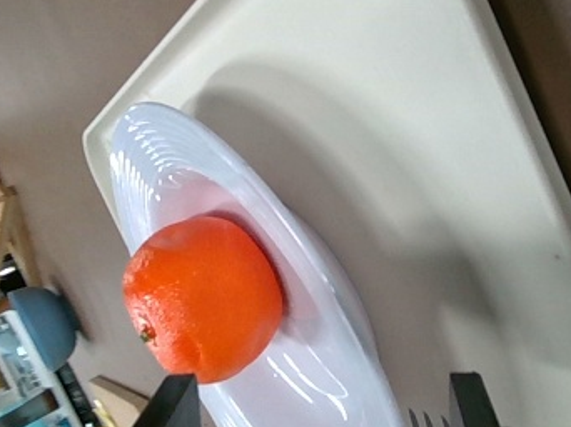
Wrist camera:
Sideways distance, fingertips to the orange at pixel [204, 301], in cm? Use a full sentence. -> The arm's lateral step to align the jaws with the orange at pixel [204, 301] is 5.6 cm left.
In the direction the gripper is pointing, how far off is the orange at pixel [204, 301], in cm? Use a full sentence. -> Along the tool axis, the orange at pixel [204, 301] sits beyond the tool tip by 10.5 cm.
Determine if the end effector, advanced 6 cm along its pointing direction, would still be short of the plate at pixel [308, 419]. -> Yes.
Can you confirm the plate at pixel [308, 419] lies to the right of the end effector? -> No.
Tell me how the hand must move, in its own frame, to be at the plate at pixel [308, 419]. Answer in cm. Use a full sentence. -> The fingertips will meet the plate at pixel [308, 419] after a gripper-frame move of 1.6 cm left, 7.9 cm down and 13.6 cm forward.
